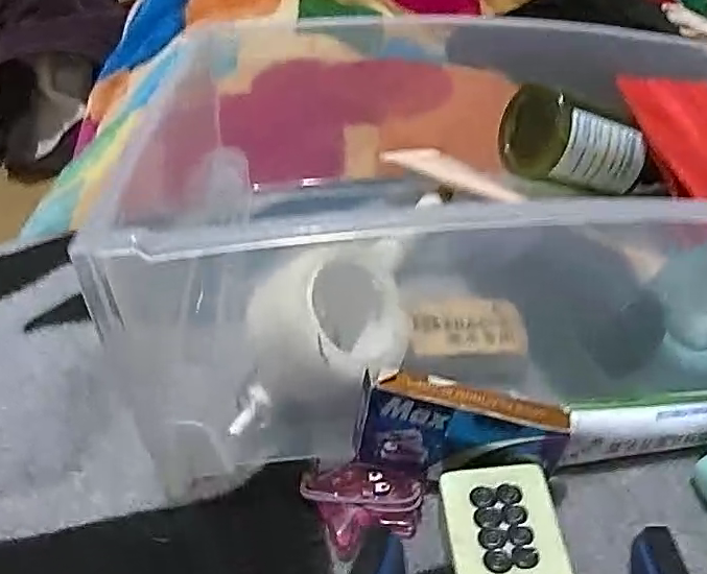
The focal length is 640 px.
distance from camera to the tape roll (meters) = 0.132
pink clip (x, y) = (x=362, y=494)
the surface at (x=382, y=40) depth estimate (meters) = 0.245
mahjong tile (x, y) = (x=509, y=535)
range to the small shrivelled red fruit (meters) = No small shrivelled red fruit in this image
